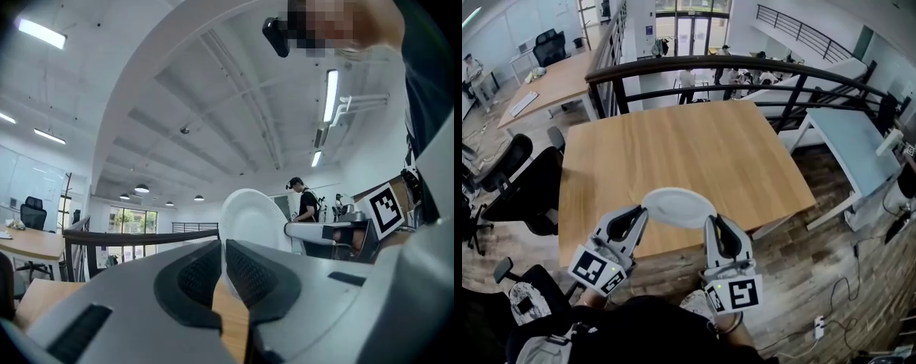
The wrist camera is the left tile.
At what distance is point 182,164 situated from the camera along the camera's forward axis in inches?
209.51

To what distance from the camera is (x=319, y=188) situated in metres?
4.642

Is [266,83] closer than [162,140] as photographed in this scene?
Yes

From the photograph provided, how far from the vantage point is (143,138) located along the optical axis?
331.0cm

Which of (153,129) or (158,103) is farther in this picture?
(153,129)

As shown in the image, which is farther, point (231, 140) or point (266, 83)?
point (231, 140)

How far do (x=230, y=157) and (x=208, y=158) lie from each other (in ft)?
3.102

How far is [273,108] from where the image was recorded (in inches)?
97.05

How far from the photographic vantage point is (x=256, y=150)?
459.2 centimetres

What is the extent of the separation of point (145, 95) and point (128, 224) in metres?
7.145

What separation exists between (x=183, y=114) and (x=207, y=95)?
0.878m

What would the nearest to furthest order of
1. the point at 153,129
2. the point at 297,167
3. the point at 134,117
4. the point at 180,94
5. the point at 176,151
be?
the point at 180,94, the point at 134,117, the point at 153,129, the point at 176,151, the point at 297,167

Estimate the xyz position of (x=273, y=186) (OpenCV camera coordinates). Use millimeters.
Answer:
(2444, 263, 5887)

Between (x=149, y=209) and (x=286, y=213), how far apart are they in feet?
28.042

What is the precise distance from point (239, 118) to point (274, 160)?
263.3cm

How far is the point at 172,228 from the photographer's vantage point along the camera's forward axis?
7552 millimetres

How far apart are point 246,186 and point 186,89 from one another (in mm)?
5325

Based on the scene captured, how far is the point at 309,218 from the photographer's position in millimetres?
1570

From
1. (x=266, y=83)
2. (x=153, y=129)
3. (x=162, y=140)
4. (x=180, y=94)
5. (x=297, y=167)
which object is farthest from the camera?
(x=297, y=167)

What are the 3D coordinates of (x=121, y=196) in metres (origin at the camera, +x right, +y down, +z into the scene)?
(-5.357, 0.760, 4.660)

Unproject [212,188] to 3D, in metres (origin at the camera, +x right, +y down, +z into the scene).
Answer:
(-0.949, 0.417, 7.303)

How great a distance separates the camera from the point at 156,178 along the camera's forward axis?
5.536 metres

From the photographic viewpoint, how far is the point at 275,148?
387.3 centimetres
